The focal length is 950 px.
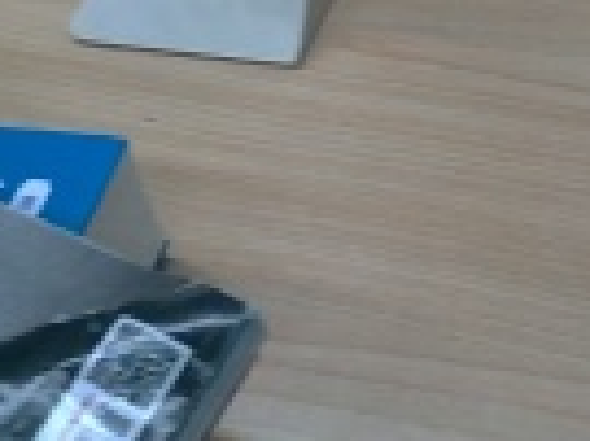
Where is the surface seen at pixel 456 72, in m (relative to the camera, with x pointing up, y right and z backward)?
(0.042, 0.046, -0.270)

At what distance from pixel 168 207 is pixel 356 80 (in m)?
0.065

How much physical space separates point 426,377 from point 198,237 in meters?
0.073

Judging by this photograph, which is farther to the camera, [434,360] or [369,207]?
[369,207]

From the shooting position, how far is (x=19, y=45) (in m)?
0.316

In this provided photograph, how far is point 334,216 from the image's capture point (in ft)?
0.812

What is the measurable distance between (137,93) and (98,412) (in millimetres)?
150

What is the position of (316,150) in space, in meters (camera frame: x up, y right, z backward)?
(0.019, 0.006, -0.262)

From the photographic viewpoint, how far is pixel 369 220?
24.4 cm

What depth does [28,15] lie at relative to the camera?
1.069ft

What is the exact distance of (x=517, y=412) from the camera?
0.670ft

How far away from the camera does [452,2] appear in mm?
288

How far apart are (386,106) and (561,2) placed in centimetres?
6.2

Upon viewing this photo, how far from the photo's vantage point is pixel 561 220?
232 millimetres

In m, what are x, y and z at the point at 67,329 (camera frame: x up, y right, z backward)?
(-0.020, -0.041, -0.169)

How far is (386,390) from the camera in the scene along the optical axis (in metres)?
0.214

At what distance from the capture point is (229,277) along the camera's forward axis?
242 millimetres

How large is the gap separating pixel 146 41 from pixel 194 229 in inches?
3.09
